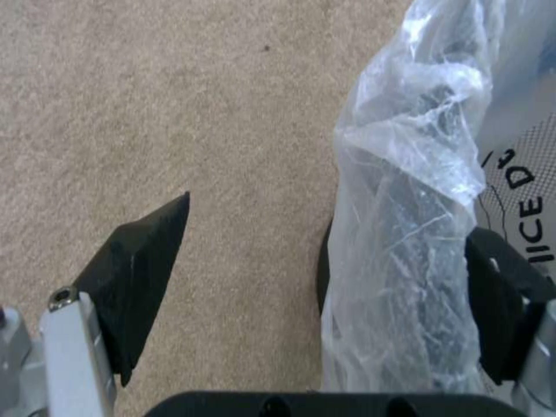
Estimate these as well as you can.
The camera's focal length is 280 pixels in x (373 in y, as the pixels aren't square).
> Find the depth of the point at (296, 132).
35 cm
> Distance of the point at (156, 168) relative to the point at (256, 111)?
13 cm
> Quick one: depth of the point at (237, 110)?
35 cm
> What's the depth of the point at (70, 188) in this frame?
31 cm
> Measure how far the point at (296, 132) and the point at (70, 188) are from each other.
26 cm
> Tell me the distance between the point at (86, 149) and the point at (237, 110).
18 cm
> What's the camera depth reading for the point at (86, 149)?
32 cm
